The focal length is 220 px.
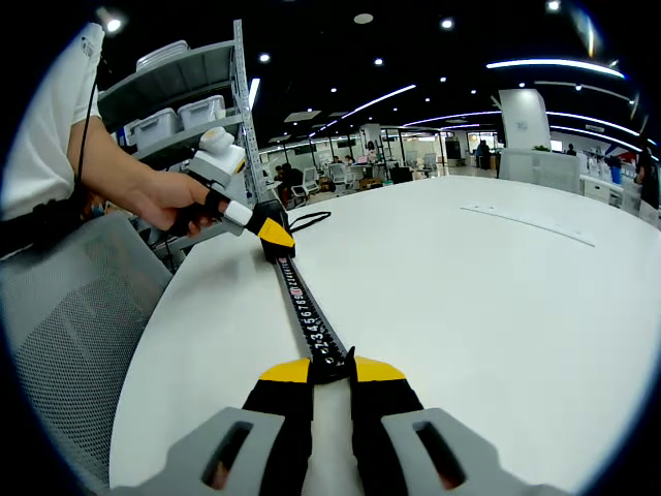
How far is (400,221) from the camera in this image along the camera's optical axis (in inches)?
14.63

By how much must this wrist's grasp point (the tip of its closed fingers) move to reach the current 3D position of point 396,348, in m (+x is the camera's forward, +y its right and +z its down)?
(0.005, 0.037, 0.000)

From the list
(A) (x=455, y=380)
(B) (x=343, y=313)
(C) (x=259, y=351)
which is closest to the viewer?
(A) (x=455, y=380)

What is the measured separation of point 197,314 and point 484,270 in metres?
0.313

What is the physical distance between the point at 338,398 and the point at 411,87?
5385mm

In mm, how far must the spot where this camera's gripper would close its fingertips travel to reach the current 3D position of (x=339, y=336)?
27

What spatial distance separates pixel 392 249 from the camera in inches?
10.70

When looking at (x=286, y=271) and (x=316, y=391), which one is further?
(x=286, y=271)

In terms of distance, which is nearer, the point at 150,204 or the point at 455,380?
the point at 455,380

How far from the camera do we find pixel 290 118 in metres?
4.614

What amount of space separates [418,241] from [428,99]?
6088 millimetres

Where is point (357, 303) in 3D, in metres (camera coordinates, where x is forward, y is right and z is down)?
(0.185, 0.021, 0.042)

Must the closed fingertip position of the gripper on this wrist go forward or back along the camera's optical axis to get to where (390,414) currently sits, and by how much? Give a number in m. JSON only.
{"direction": "back", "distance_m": 0.068}

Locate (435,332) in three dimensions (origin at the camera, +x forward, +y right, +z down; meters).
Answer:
(0.133, 0.070, 0.053)

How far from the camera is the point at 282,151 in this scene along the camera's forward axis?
5.272 metres

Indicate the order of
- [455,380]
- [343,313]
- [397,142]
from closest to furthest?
1. [455,380]
2. [343,313]
3. [397,142]

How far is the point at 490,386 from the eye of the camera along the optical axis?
0.081 metres

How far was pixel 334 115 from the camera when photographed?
16.469ft

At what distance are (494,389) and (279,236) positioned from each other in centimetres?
27.5

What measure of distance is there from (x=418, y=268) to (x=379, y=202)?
375 mm

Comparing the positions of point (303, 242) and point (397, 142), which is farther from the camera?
point (397, 142)

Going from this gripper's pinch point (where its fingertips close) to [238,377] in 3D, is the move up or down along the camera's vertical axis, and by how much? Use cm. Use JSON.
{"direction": "down", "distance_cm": 2.4}

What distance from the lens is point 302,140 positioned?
17.439 feet

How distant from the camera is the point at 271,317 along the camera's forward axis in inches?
7.33

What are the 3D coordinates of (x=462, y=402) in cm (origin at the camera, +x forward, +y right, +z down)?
(8.1, 6.8, 7.7)

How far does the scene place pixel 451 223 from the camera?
320 mm

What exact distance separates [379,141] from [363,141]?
1.491ft
